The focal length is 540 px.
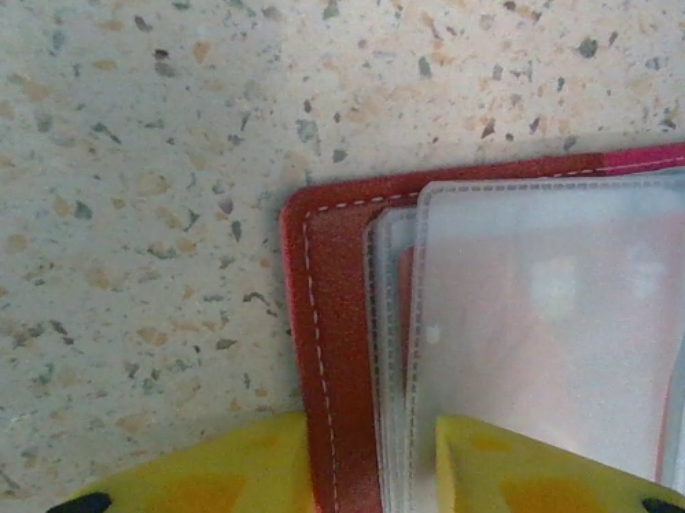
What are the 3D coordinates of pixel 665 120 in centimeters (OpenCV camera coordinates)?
(6.1, -2.6, 9.8)

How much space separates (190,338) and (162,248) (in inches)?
0.59

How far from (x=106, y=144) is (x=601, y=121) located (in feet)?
0.268

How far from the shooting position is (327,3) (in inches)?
2.95

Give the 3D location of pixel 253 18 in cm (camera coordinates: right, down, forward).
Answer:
(-1.2, -3.3, 7.3)

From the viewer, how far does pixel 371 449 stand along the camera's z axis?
93 mm

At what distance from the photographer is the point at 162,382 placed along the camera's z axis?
0.278ft

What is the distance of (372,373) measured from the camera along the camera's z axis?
0.295ft

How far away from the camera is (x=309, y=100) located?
7.8cm

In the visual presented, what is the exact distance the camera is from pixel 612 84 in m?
0.092

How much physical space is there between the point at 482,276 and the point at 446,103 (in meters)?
0.029

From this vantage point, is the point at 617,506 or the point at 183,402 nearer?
the point at 617,506

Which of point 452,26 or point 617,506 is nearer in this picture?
point 617,506

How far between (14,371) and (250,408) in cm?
3.5

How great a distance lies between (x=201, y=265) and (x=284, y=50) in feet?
0.110

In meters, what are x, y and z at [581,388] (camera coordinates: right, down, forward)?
(0.045, 0.025, 0.099)

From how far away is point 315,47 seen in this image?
0.076 metres

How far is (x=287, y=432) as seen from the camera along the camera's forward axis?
0.081 meters

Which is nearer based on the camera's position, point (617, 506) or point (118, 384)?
point (617, 506)

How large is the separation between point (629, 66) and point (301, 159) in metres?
0.062

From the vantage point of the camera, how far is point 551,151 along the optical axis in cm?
9.2
